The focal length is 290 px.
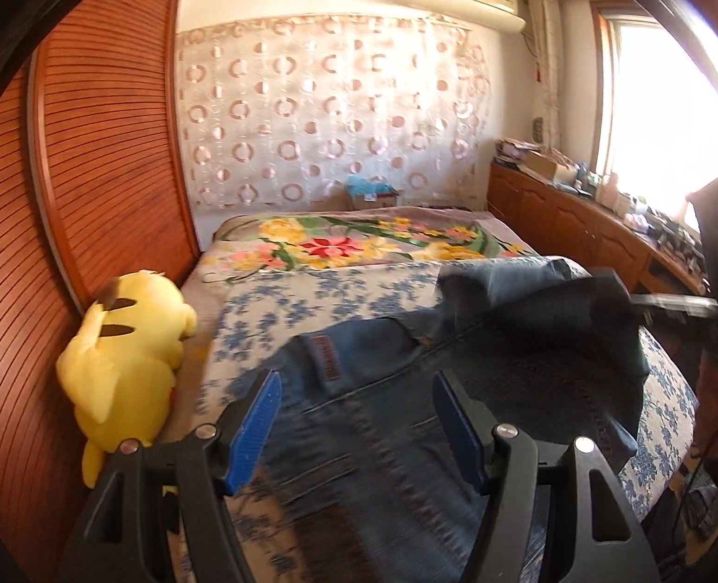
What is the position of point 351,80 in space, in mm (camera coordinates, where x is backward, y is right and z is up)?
(-1564, -49, 1448)

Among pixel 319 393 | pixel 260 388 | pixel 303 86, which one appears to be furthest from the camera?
pixel 303 86

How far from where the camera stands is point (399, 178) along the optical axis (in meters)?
2.03

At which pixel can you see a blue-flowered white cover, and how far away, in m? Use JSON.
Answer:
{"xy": [286, 312], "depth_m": 0.359}

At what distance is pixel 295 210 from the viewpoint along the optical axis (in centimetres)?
204.7

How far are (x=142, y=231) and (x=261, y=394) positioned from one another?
922 millimetres

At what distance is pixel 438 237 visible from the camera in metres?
1.24

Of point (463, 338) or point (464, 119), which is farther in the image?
point (464, 119)

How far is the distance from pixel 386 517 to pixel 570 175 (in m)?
2.10

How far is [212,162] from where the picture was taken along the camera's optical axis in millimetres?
1708

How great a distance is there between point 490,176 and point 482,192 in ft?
0.53

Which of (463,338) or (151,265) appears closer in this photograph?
(463,338)

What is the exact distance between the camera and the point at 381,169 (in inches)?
78.09

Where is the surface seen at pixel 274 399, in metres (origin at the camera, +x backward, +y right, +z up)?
(-0.103, -0.033, -0.042)

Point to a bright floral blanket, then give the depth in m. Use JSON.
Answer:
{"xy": [360, 243], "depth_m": 1.164}

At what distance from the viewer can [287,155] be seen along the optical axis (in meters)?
1.80

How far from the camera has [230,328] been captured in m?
0.33

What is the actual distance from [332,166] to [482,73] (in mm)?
1438

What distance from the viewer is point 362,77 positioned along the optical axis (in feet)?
5.13
